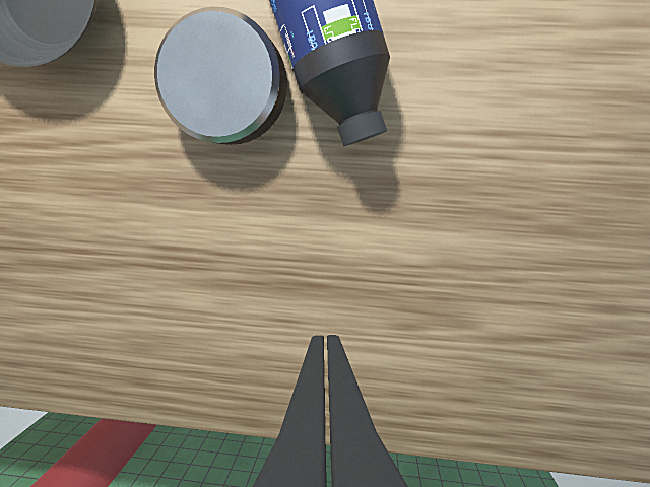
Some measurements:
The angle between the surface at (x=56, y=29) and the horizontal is 0°.
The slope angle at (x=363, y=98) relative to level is 38°.
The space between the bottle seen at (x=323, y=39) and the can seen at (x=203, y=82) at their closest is 0.7 cm.
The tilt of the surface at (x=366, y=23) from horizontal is 43°.
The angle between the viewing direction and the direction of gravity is 12°.
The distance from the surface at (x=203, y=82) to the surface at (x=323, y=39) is 8.7 cm.
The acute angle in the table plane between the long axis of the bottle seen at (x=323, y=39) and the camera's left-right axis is 71°.
